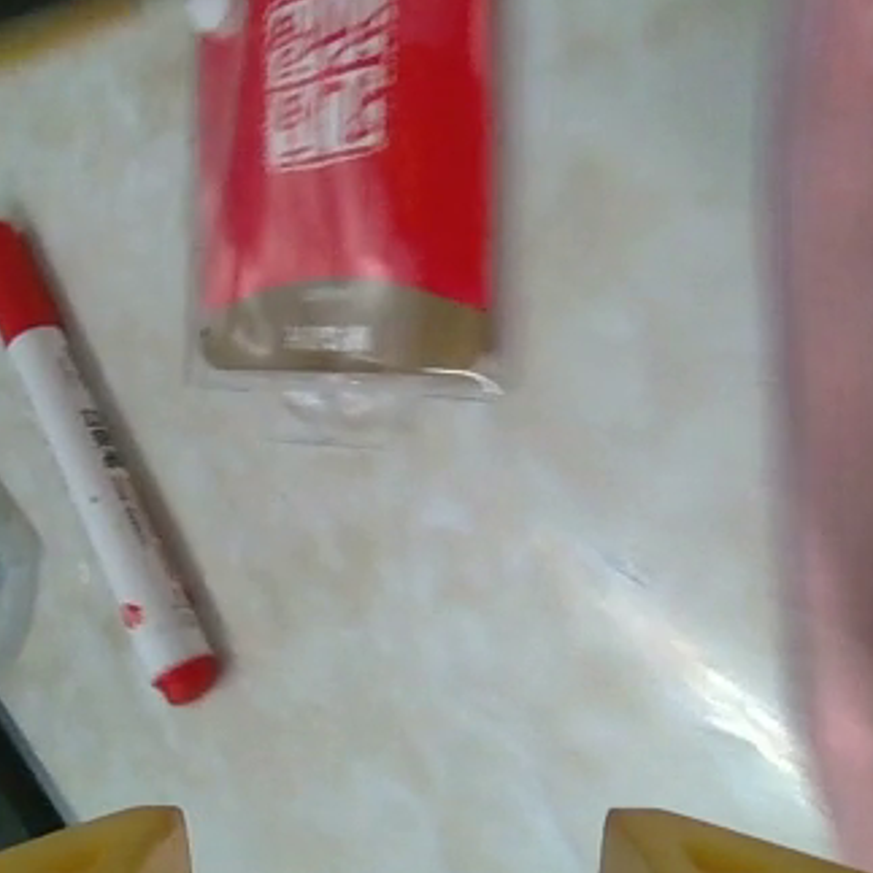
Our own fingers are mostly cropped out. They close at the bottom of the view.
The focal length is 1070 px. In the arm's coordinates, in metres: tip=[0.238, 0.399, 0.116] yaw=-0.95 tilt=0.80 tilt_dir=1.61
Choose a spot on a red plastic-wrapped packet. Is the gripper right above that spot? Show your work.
Red plastic-wrapped packet: pixel (350, 98)
Spot straight below the gripper: (804, 657)
Offset right in the image: about -0.089 m
Offset up in the image: about 0.104 m
Image right, in the arm's axes = (cos(yaw), sin(yaw)) = (cos(-0.95), sin(-0.95)) = (0.582, -0.813)
Image up, in the arm's axes = (-sin(yaw), cos(yaw)) = (0.813, 0.582)
Move = offset right * image right + offset up * image up = -0.089 * (0.582, -0.813) + 0.104 * (0.813, 0.582) = (0.033, 0.133) m
New position = tip + move = (0.238, 0.399) + (0.033, 0.133) = (0.271, 0.532) m
Length of the move = sqrt(0.033^2 + 0.133^2) = 0.137 m
Lined up (within 0.02 m)? 0.137 >= 0.02, so no
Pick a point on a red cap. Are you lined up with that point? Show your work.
Red cap: pixel (9, 279)
Spot straight below the gripper: (804, 657)
Offset right in the image: about -0.206 m
Offset up in the image: about 0.076 m
Image right, in the arm's axes = (cos(yaw), sin(yaw)) = (cos(-0.95), sin(-0.95)) = (0.582, -0.813)
Image up, in the arm's axes = (-sin(yaw), cos(yaw)) = (0.813, 0.582)
Move = offset right * image right + offset up * image up = -0.206 * (0.582, -0.813) + 0.076 * (0.813, 0.582) = (-0.058, 0.212) m
New position = tip + move = (0.238, 0.399) + (-0.058, 0.212) = (0.180, 0.611) m
Length of the move = sqrt((-0.058)^2 + 0.212^2) = 0.220 m
Lined up (within 0.02 m)? 0.220 >= 0.02, so no
